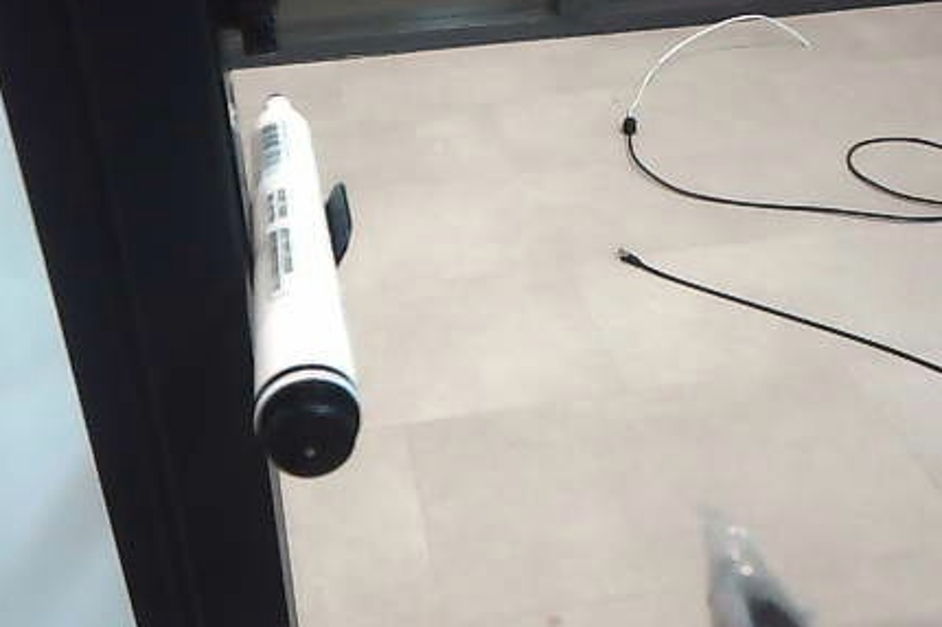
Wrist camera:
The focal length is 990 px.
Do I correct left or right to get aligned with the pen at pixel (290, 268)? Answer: left
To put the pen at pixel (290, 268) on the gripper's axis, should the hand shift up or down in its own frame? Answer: down
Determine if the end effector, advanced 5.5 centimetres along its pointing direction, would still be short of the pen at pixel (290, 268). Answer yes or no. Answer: yes
